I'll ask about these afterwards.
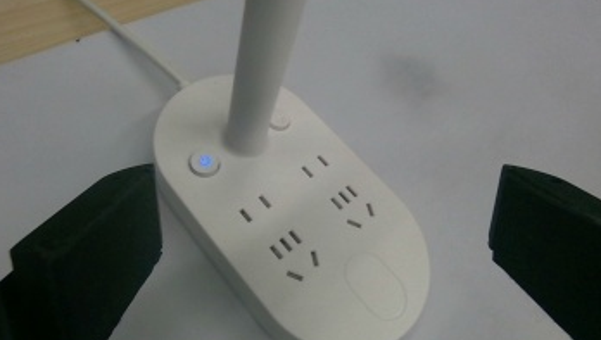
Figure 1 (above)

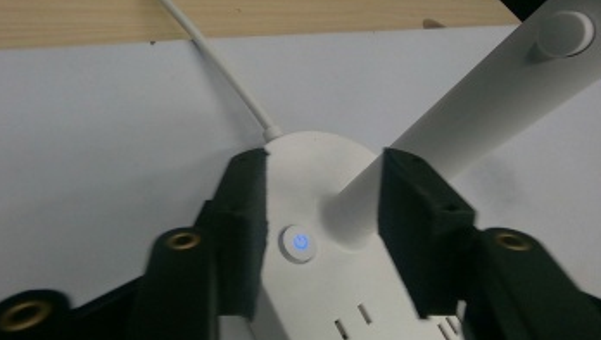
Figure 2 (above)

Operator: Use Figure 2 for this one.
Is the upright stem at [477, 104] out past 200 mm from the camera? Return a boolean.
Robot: False
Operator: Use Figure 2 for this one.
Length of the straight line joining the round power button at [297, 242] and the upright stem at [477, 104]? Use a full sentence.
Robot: The distance separating the round power button at [297, 242] and the upright stem at [477, 104] is roughly 84 mm.
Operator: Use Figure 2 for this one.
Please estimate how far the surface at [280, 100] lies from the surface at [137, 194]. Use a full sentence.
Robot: The surface at [280, 100] and the surface at [137, 194] are 107 mm apart.
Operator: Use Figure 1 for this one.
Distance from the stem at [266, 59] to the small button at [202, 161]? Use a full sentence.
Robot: The segment joining the small button at [202, 161] and the stem at [266, 59] has a length of 72 mm.
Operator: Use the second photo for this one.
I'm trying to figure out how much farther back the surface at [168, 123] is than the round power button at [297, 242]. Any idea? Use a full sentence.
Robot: Seen from the camera, the surface at [168, 123] lies further off than the round power button at [297, 242] by about 42 mm.
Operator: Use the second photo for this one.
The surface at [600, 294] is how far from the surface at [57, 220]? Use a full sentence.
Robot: The real-world distance between the surface at [57, 220] and the surface at [600, 294] is approximately 345 mm.
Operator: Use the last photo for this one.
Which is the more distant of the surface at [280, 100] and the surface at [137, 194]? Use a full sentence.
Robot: Comparing how far the surface at [280, 100] and the surface at [137, 194] are from the camera, the farther is the surface at [280, 100].
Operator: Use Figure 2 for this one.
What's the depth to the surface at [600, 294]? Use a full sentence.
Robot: The distance from the camera to the surface at [600, 294] is 277 mm.
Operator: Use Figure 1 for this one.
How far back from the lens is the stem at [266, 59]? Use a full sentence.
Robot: From where the picture was taken, the stem at [266, 59] is about 148 mm away.
